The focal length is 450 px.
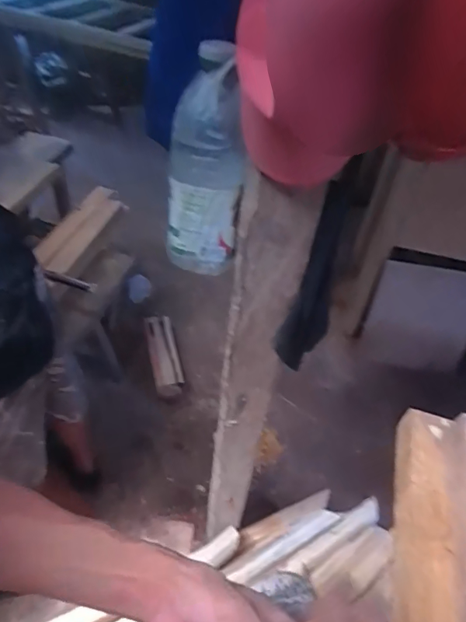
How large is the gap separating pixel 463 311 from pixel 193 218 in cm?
166.7

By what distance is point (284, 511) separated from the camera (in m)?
1.346

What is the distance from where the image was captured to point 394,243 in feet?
5.670

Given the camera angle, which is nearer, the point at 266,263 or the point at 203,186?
the point at 203,186

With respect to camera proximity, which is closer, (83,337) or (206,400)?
(83,337)

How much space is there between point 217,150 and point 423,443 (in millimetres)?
411

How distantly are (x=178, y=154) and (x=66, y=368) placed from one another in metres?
0.702

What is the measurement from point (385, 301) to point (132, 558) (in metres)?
1.767

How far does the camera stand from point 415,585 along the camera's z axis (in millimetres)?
411

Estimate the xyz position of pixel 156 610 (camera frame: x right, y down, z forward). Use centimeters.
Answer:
(-5.8, 22.7, 33.8)

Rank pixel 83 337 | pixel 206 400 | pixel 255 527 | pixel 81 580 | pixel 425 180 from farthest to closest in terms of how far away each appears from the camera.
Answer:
pixel 206 400
pixel 83 337
pixel 425 180
pixel 255 527
pixel 81 580

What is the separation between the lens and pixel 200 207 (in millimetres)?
537

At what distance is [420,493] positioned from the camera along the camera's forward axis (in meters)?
0.471

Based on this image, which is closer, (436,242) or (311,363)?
(436,242)

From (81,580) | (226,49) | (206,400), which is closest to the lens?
(81,580)

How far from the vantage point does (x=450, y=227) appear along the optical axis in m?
1.631

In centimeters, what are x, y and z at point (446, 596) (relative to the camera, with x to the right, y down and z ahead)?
(19.4, 26.0, 40.7)

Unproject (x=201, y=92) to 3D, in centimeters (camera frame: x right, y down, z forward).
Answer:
(-3.4, -23.6, 48.2)

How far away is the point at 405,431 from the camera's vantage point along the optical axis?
0.553 meters

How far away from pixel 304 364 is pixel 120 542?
161.7 cm

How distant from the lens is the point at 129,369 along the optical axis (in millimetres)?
1859

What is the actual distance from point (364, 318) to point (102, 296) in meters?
1.154

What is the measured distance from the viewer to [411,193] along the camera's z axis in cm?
150.4
